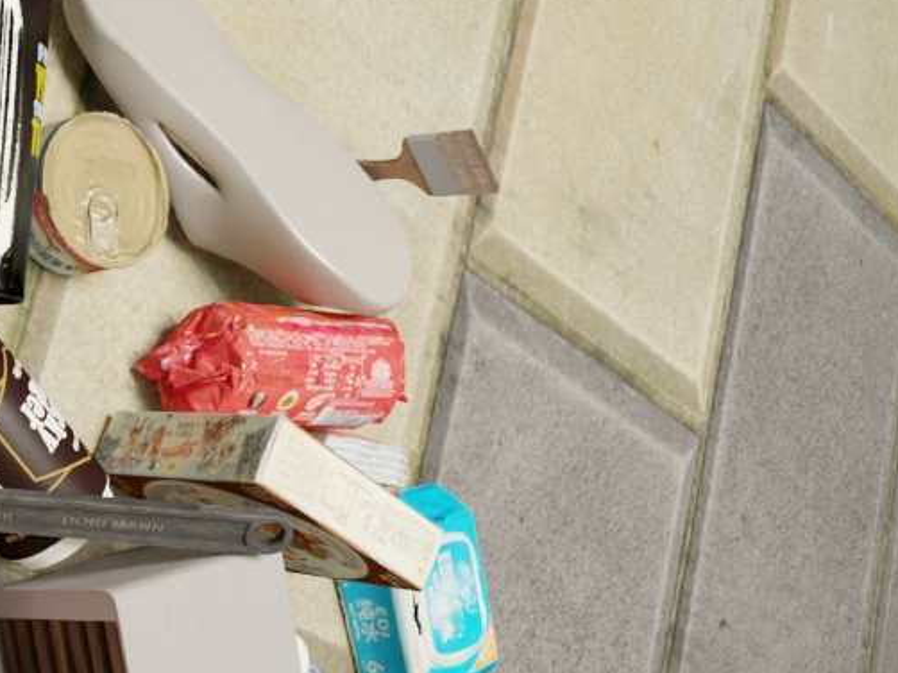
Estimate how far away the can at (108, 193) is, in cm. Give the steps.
Edges: (100, 111), (100, 271)
Real span ≈ 8.8 cm
Span in pixels = 271 - 111 = 160 px
Focal length ≈ 1640 px
Distance from the camera = focal length · real span / span in pixels = 1640 · 8.8 / 160 = 90.2 cm
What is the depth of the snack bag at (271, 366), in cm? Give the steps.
Edges: (135, 366), (407, 397)
Real span ≈ 16.4 cm
Span in pixels = √((407 - 135)² + (397 - 366)²) = 274 px
Distance from the camera = focal length · real span / span in pixels = 1640 · 16.4 / 274 = 98.2 cm
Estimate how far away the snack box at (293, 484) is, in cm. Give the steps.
Edges: (109, 416), (430, 570)
Real span ≈ 19.9 cm
Span in pixels = √((430 - 109)² + (570 - 416)²) = 356 px
Distance from the camera = focal length · real span / span in pixels = 1640 · 19.9 / 356 = 91.7 cm
